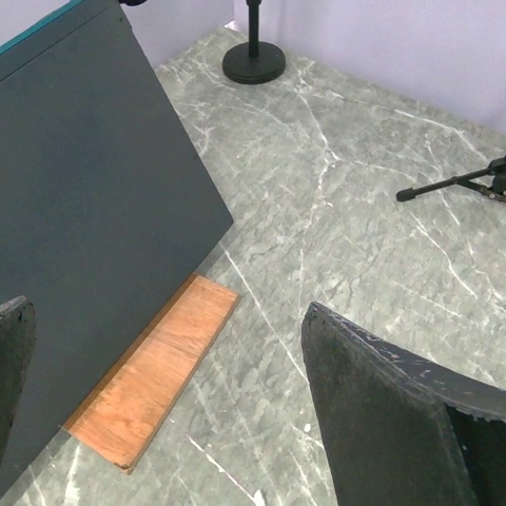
Could you tell me the width of the wooden block, in centimetres? Leave out the unit.
7.2
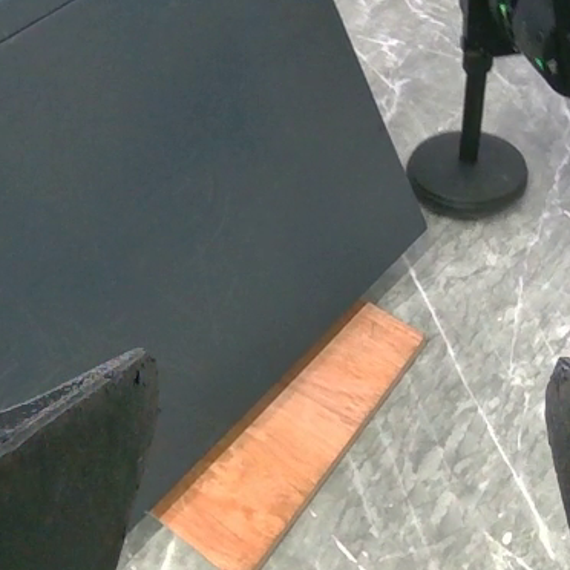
Could you tell me the width of the wood block, in centimetres? Leave out the unit.
7.2
